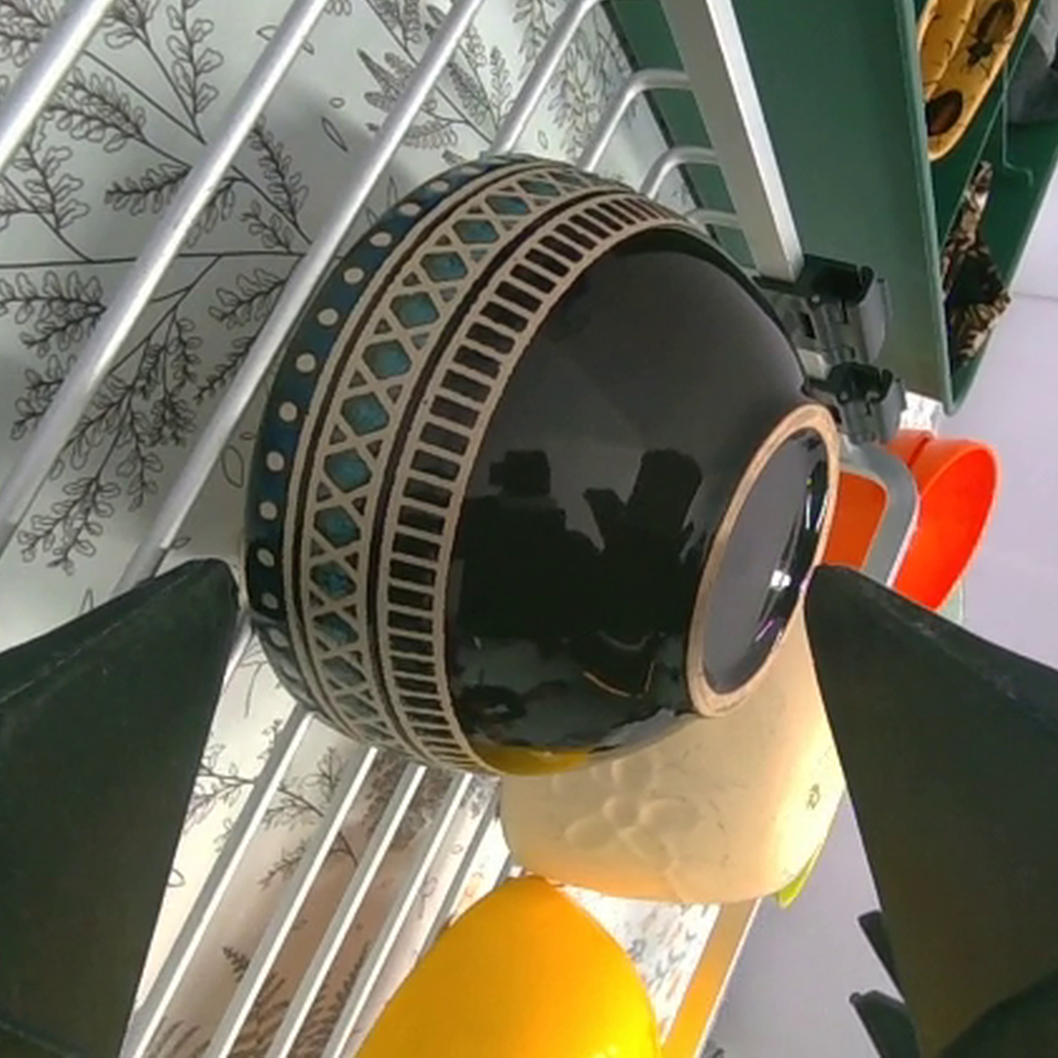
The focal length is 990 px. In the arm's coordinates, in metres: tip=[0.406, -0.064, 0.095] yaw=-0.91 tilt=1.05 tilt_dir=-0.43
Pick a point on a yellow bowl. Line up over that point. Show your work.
Yellow bowl: at (526, 981)
Spot straight below the gripper: (516, 583)
Offset right in the image ≈ 0.024 m
Offset up in the image ≈ -0.132 m
Image right, in the arm's axes = (cos(yaw), sin(yaw)) = (cos(-0.91), sin(-0.91)) = (0.614, -0.790)
Image up, in the arm's axes = (-sin(yaw), cos(yaw)) = (0.790, 0.614)
Move = offset right * image right + offset up * image up = 0.024 * (0.614, -0.790) + (-0.132) * (0.790, 0.614) = (-0.090, -0.100) m
Target = tip + move = (0.406, -0.064) + (-0.090, -0.100) = (0.316, -0.164) m
Distance to move = sqrt((-0.090)^2 + (-0.100)^2) = 0.135 m
Already lined up (within 0.02 m)? 0.135 >= 0.02, so no
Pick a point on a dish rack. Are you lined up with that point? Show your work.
Dish rack: at (750, 154)
Spot straight below the gripper: (516, 583)
Offset right in the image ≈ 0.092 m
Offset up in the image ≈ 0.050 m
Image right, in the arm's axes = (cos(yaw), sin(yaw)) = (cos(-0.91), sin(-0.91)) = (0.614, -0.790)
Image up, in the arm's axes = (-sin(yaw), cos(yaw)) = (0.790, 0.614)
Move = offset right * image right + offset up * image up = 0.092 * (0.614, -0.790) + 0.050 * (0.790, 0.614) = (0.096, -0.042) m
Target = tip + move = (0.406, -0.064) + (0.096, -0.042) = (0.502, -0.106) m
Distance to move = sqrt(0.096^2 + (-0.042)^2) = 0.105 m
Lined up (within 0.02 m)? 0.105 >= 0.02, so no
